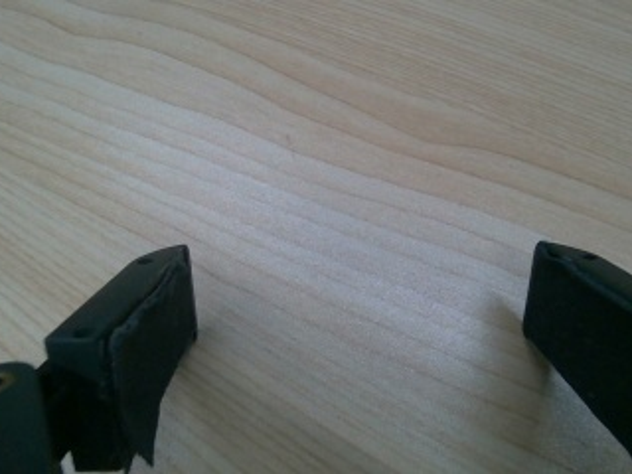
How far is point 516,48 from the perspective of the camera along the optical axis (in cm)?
15.3

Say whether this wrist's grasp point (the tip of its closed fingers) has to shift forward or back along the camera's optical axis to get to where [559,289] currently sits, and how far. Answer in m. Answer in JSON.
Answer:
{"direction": "back", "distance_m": 0.033}

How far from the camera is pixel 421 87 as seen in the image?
0.472ft

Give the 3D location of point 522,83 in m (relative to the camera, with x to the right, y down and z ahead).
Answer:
(0.071, -0.052, 0.145)

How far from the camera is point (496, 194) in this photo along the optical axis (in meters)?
0.12

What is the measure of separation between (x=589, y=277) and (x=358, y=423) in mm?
57

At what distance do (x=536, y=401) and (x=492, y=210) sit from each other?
0.05 meters

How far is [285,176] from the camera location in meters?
0.13

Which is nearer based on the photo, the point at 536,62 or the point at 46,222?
the point at 46,222

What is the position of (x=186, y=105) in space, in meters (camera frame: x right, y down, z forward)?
(-0.042, -0.043, 0.140)

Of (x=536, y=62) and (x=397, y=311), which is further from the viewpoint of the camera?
(x=536, y=62)

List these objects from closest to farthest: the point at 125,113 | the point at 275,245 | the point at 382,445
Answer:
the point at 382,445, the point at 275,245, the point at 125,113

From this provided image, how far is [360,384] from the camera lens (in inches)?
4.02

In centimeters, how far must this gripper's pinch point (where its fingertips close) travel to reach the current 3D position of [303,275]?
1.5

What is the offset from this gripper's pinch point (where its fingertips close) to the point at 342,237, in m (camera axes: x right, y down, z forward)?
(-0.004, -0.006, 0.007)

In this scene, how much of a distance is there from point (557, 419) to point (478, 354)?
0.071 ft

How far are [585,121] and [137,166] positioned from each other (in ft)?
0.47

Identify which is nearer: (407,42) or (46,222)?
(46,222)

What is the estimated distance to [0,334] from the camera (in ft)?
0.35

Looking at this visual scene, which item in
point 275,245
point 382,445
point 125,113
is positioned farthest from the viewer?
point 125,113

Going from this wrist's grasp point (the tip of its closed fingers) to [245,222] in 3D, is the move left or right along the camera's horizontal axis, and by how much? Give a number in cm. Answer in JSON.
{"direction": "left", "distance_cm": 3.1}

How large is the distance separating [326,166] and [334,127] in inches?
0.61

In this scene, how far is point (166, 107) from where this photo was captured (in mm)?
140

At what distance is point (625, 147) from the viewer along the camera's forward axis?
0.434 feet

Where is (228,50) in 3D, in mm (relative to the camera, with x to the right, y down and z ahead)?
(-31, -66, 153)

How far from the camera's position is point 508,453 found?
9.4 centimetres

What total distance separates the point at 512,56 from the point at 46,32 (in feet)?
0.56
